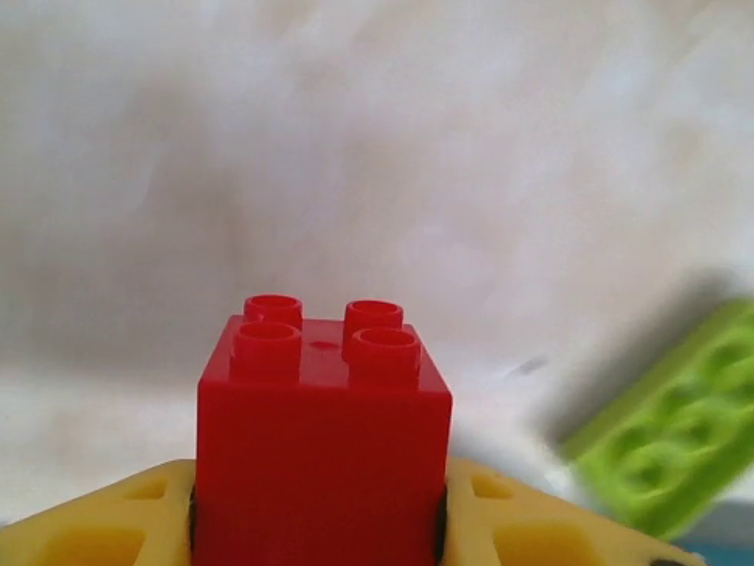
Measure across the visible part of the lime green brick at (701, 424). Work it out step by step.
True size ≈ 3.3 cm
Edges: (653, 368), (744, 473)
Size in the image = sqrt((744 - 653)^2 + (473 - 368)^2) = 139 px
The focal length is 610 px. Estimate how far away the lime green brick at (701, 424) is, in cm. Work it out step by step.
Depth = focal length * true size / size in the image = 610 * 3.3 / 139 = 14.5 cm
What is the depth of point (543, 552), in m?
0.07
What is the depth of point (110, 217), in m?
0.15
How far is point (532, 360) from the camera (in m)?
0.16
